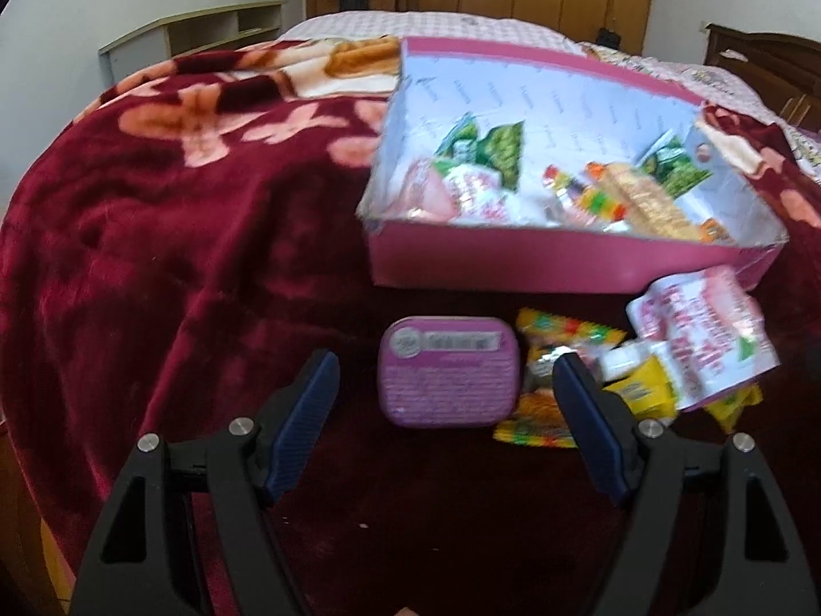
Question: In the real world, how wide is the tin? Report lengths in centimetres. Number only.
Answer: 5.9

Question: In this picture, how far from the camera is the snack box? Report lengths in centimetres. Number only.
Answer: 16.0

